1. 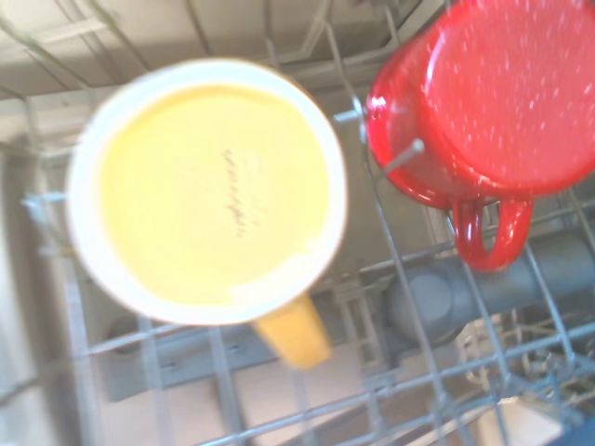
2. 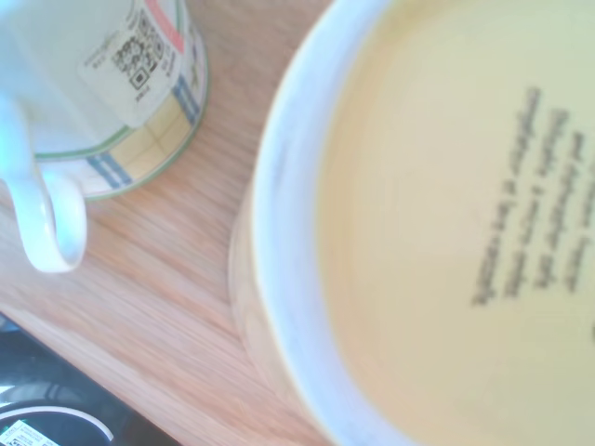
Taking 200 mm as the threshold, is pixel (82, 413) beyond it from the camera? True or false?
True

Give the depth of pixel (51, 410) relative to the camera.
350 mm

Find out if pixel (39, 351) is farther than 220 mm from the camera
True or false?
True

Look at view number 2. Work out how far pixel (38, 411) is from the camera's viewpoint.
346 mm

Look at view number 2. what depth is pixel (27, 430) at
346 mm

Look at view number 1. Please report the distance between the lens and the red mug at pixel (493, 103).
206 mm

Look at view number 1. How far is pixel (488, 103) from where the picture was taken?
206 mm

